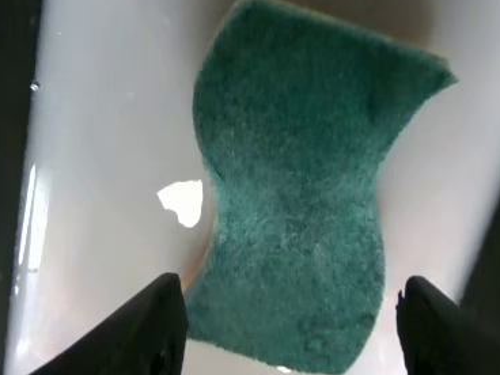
<question>Tell me the distance from the camera to the green sponge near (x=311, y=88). I need it in cm.</question>
<answer>12.4 cm</answer>
<question>In the wrist camera image, what side-to-side and up-down translation aligns the tool tip with the green sponge? I need it in cm.</question>
<answer>right: 0.6 cm, up: 3.1 cm</answer>
